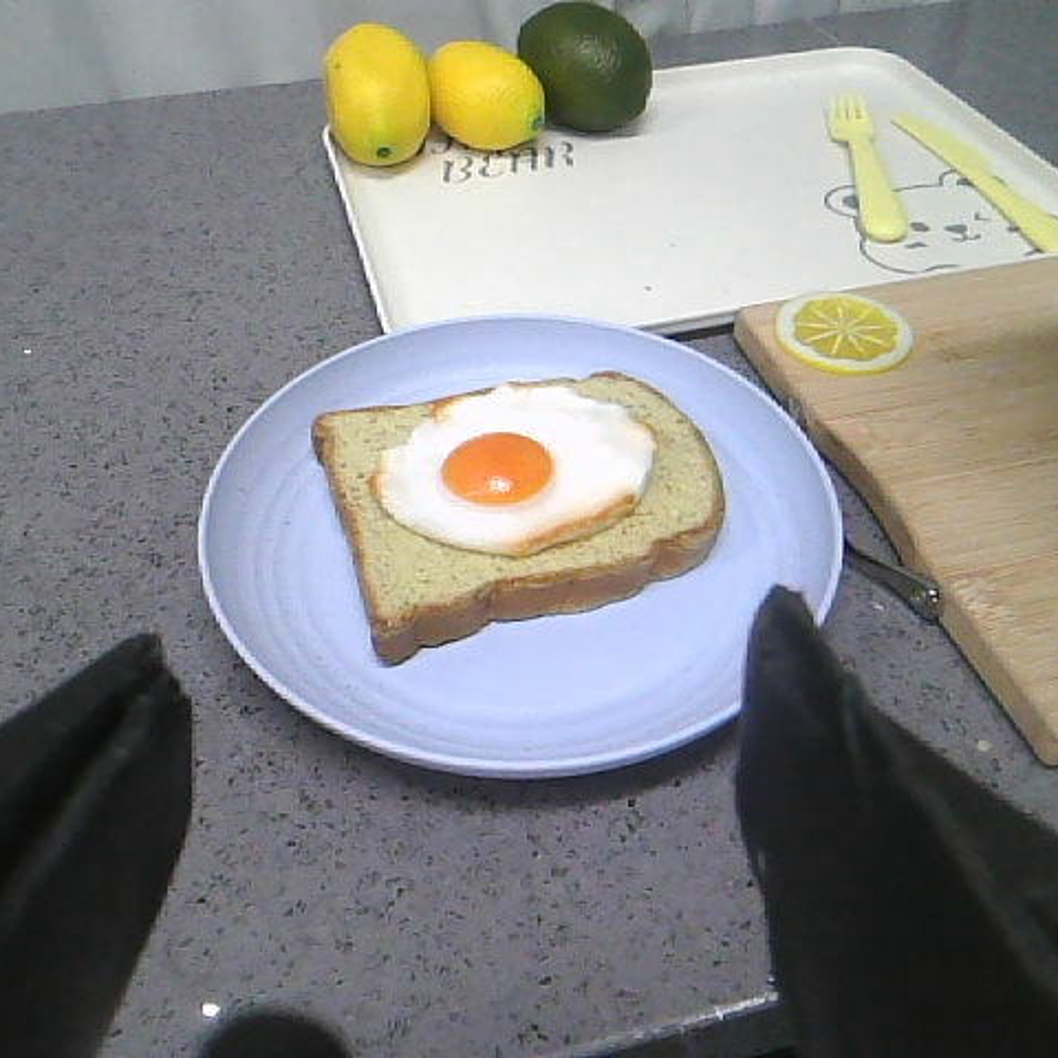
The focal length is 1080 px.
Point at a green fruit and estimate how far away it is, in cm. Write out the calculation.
Pixel: (589, 56)
Edge pixels: (543, 85), (643, 39)
Span in pixels = √((643 - 543)² + (85 - 39)²) = 110 px
True span ≈ 6.3 cm
Distance = focal length × true span / span in pixels = 1080 × 6.3 / 110 = 61.9 cm
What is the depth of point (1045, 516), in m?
0.392
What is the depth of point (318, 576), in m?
0.396
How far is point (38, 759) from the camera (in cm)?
8.2
